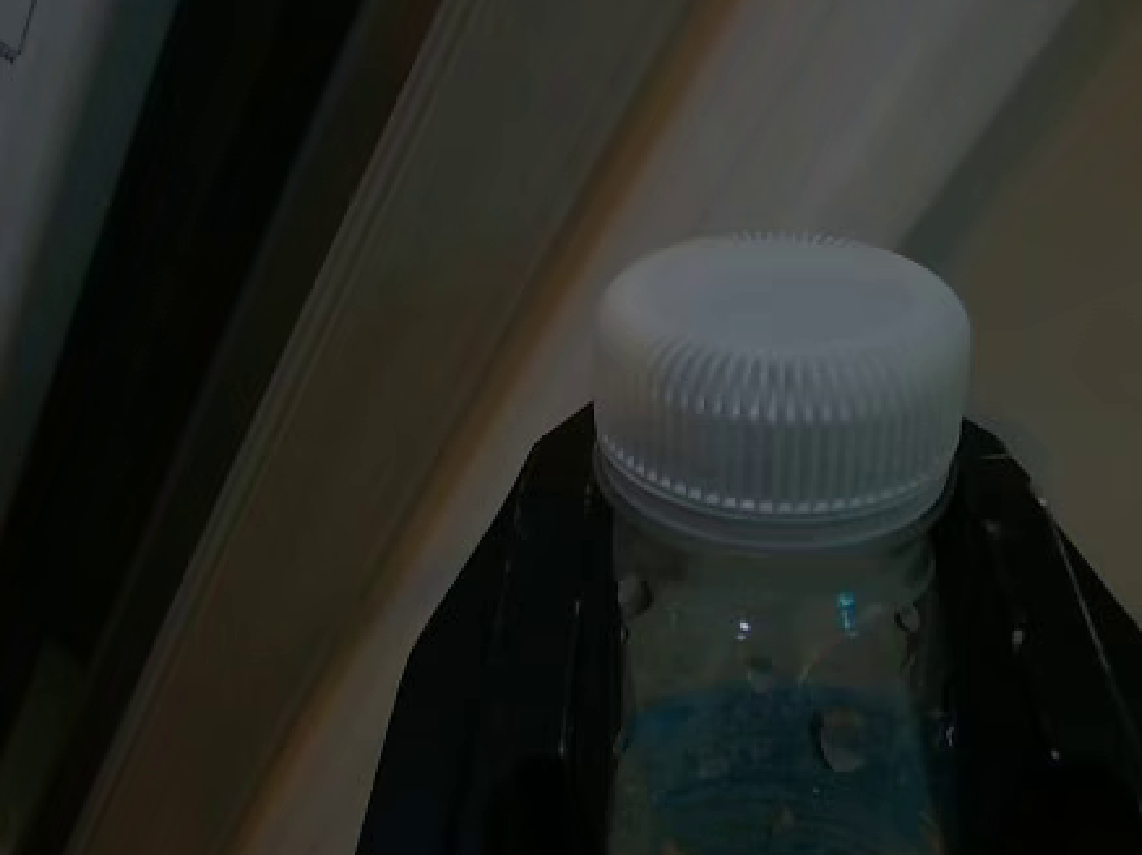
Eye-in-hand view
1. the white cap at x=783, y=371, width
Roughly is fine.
0.03 meters
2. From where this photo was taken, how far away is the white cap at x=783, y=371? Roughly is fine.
0.07 meters
